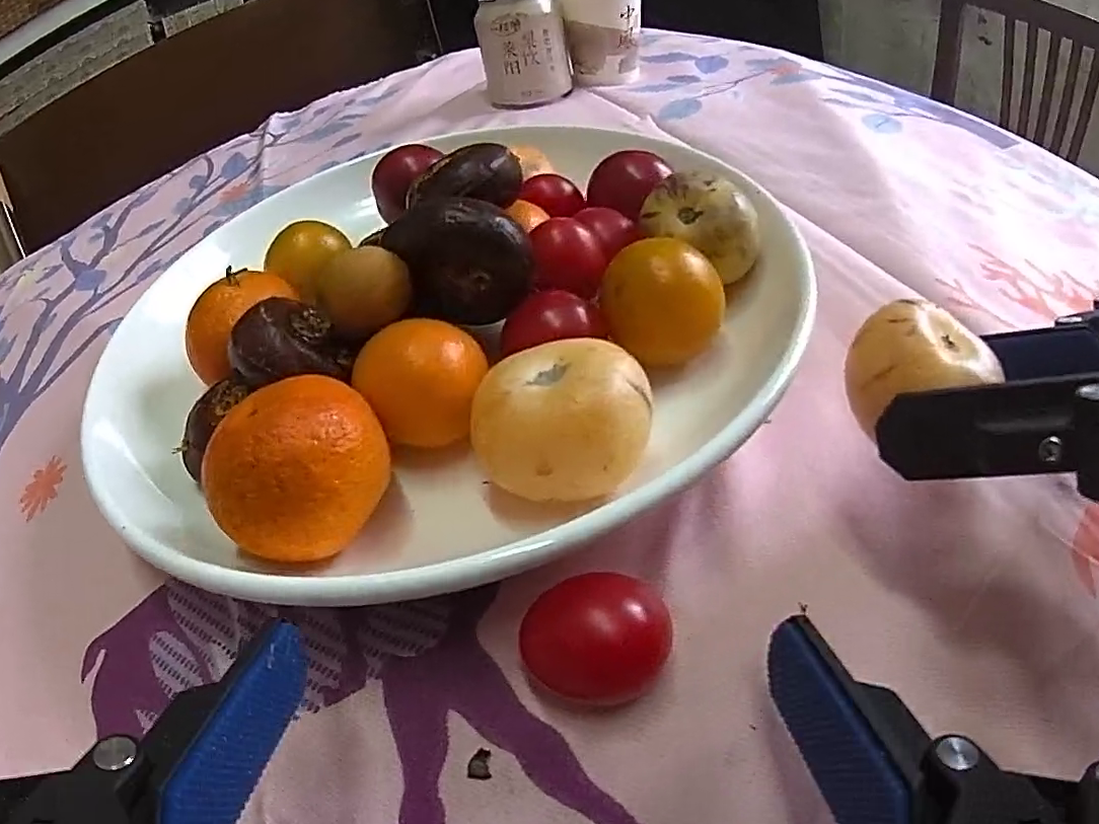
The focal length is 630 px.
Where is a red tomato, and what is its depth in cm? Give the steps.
Pixel: (596, 638)
Edges: (518, 640), (672, 640)
Size in pixels = 672 - 518 = 154 px
Real size ≈ 3.1 cm
Depth = focal length × real size / size in pixels = 630 × 3.1 / 154 = 12.7 cm
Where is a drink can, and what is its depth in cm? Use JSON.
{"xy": [522, 47], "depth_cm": 38.0}
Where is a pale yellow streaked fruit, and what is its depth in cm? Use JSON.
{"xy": [910, 369], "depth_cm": 11.3}
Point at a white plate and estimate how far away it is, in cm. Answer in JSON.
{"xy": [140, 440], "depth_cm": 18.2}
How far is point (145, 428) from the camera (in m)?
0.189
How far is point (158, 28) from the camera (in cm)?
80.3
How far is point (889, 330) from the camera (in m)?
0.118
